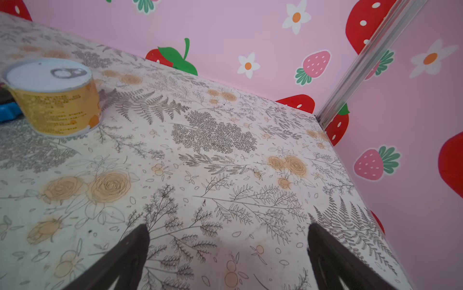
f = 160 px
### what's the forward distance to the can from the fingertips along the gripper's axis
(in cm) A rough figure will do. Reply in plain English.
The can is 12 centimetres ahead.

### am i left of the can
no

### wrist cam: the can above or below the jaws' center line, how far
(in cm) A rough figure will do. Reply in plain English.
Approximately 6 centimetres up.

